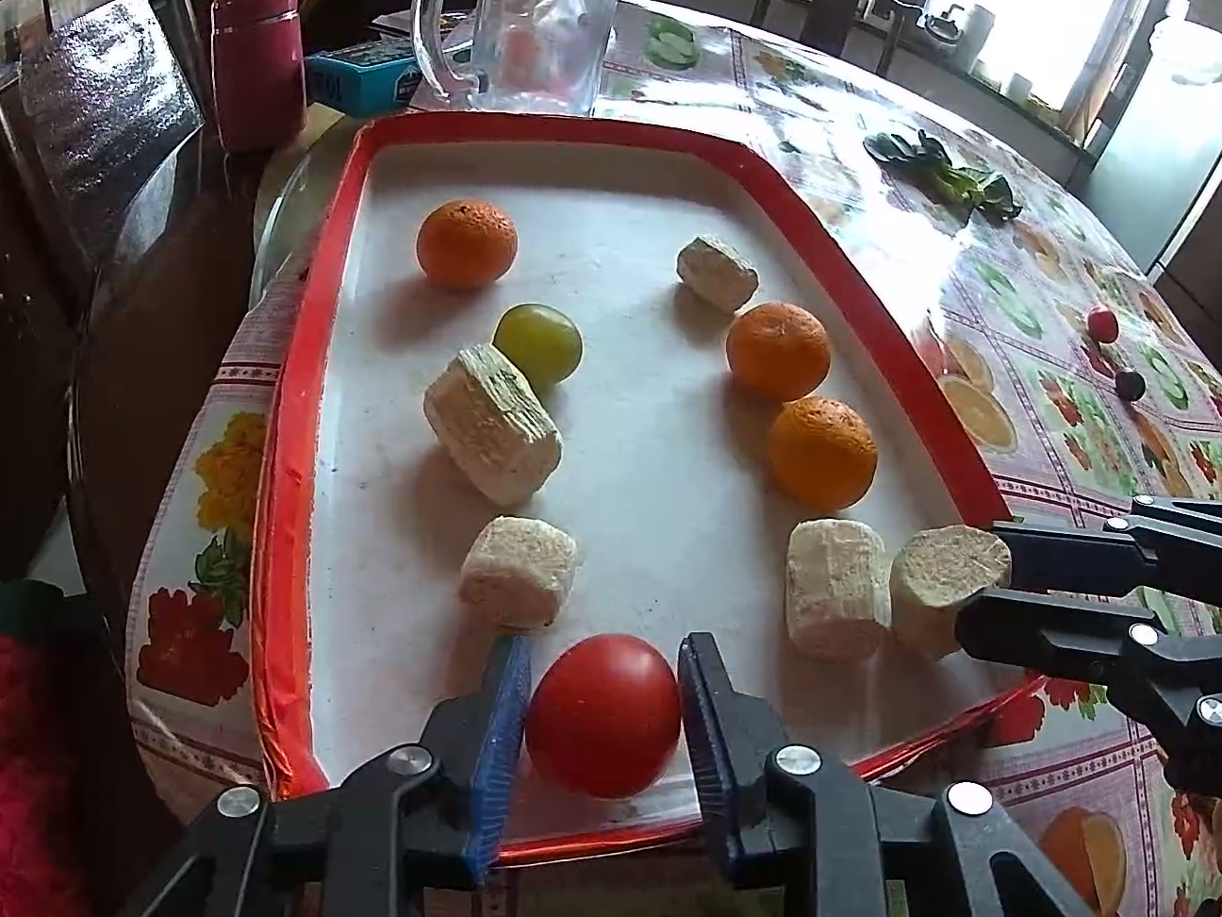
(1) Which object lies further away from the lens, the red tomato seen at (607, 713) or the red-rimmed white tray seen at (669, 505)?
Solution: red-rimmed white tray
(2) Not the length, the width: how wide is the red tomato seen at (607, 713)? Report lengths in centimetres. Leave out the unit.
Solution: 2.9
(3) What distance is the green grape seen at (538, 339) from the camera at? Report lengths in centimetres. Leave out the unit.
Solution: 16.8
